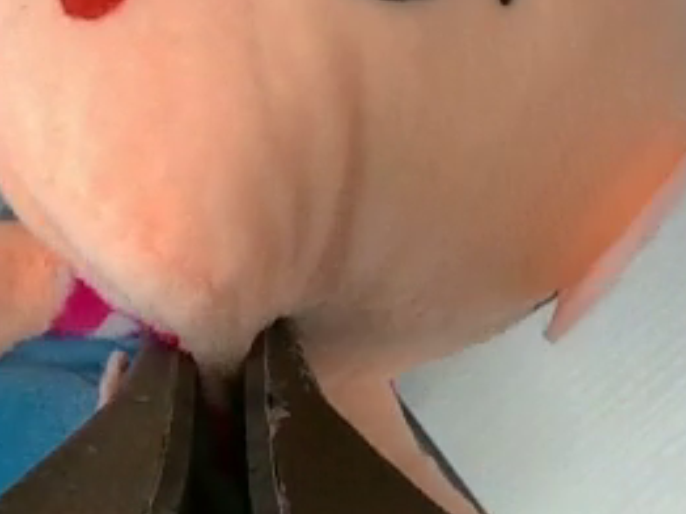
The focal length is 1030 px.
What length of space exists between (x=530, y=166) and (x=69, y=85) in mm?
60

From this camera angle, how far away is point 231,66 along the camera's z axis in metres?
0.12

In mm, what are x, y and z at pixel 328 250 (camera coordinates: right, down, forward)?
(-2, -1, 126)

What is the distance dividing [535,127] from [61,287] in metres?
0.07

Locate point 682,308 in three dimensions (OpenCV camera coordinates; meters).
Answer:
(0.128, 0.019, 0.403)

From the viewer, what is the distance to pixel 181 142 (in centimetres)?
11.6

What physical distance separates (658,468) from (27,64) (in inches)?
13.36

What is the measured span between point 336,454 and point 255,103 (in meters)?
0.04

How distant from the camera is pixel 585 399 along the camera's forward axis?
42.4 cm

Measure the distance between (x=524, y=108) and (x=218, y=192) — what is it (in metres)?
0.04

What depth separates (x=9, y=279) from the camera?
0.15 meters

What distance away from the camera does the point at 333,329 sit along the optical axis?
13.6 centimetres

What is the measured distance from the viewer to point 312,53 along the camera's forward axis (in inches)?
4.71

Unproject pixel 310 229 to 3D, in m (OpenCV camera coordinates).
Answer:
(-0.004, -0.003, 0.123)

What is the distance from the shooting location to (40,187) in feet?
0.40

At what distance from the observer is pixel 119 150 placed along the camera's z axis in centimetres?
11.7

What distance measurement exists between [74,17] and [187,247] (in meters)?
0.03

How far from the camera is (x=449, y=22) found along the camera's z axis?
12.7cm
